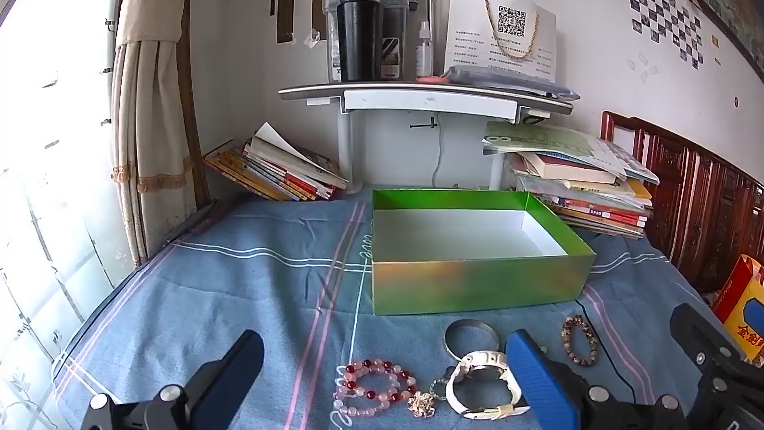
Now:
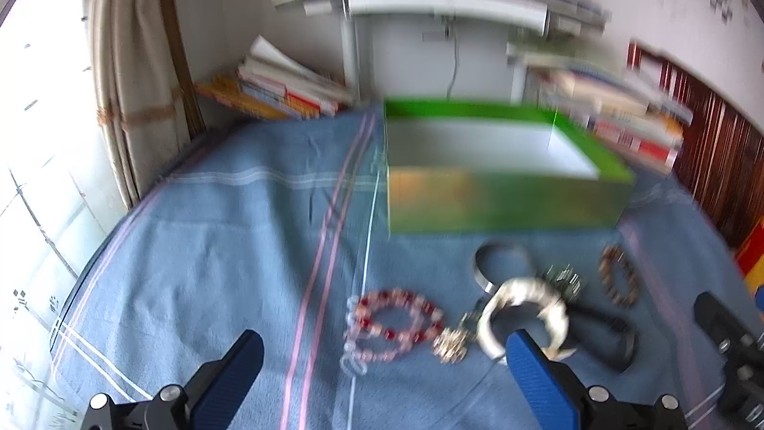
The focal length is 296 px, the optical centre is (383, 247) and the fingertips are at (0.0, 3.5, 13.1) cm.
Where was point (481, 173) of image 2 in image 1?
[456, 261]
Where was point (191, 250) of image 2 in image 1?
[198, 314]
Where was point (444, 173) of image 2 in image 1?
[423, 262]
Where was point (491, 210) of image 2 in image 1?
[464, 290]
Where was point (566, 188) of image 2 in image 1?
[533, 266]
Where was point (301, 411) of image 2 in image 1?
out of view
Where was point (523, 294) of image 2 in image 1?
[484, 360]
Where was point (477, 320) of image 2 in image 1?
[446, 384]
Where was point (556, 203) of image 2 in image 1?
[523, 280]
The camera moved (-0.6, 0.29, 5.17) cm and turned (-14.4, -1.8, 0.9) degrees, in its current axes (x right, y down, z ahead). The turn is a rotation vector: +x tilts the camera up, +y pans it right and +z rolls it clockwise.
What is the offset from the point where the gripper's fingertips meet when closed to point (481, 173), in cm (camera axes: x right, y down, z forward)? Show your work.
In image 1: (456, 261)
Lens distortion: too large to triangulate
Depth by eye ≈ 23.1 cm
Right of the camera ≈ 8.1 cm
Down from the camera ≈ -6.1 cm
From the fingertips = (right, down, depth) − fingertips = (8.1, -6.1, 23.1) − (0.0, 3.5, 13.1) = (8.1, -9.6, 10.0) cm
Would closing now pinch that exact spot? no
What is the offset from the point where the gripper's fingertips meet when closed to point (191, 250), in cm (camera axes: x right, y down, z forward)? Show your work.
In image 1: (198, 314)
Lens distortion: significant, but it mostly cancels in the depth
Corrected for the turn = (198, 314) rotated by (14.4, 1.8, -0.9) degrees = (216, 241)
Parallax in x = 216 − 191 = 25 px
Pixels from centre = 216 − 383 = -167 px
Depth = (focal length × move right − pixels from centre × move ahead) / parallax = (296 × (-0.6) − (-167) × 5.17) / 25 = (-177.6 − (-863.39)) / 25 = 685.79 / 25 = 27.4 cm
Right of the camera ≈ -21.0 cm
Down from the camera ≈ 0.4 cm
From the fingertips = (right, down, depth) − fingertips = (-21.0, 0.4, 27.4) − (0.0, 3.5, 13.1) = (-21.0, -3.1, 14.3) cm
Would closing now pinch that exact spot? no
